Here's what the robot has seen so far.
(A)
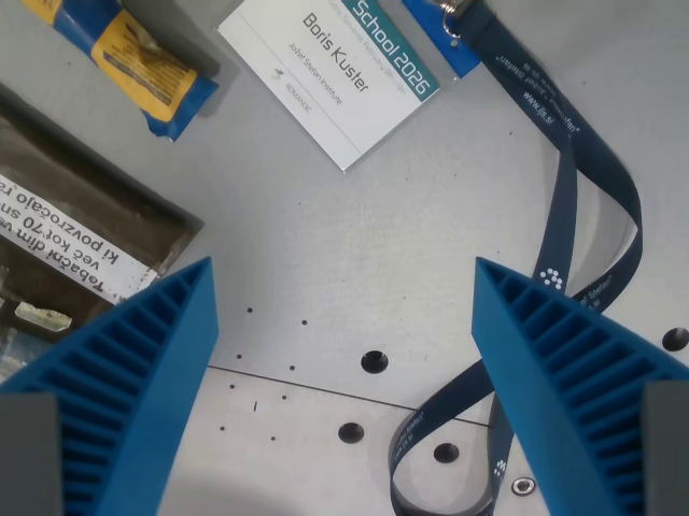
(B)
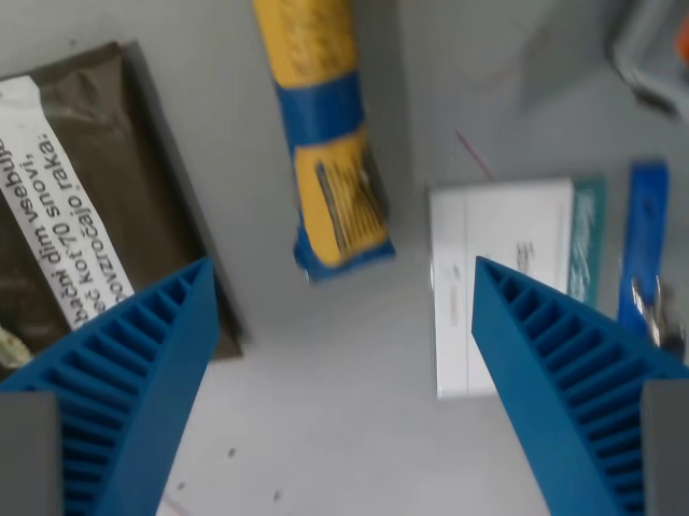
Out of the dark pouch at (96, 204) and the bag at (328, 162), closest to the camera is the bag.
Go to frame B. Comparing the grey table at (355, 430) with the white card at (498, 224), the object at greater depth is the grey table.
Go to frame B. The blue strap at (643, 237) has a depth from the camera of 11.1 inches.
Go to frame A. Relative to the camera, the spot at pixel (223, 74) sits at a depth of 14.0 inches.
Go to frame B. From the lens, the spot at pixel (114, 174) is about 10.6 inches away.
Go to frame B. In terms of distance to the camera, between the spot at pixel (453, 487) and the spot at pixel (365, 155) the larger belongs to the spot at pixel (453, 487).
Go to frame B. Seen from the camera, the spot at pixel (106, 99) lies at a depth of 10.1 inches.
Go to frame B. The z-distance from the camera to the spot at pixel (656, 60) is 9.5 inches.
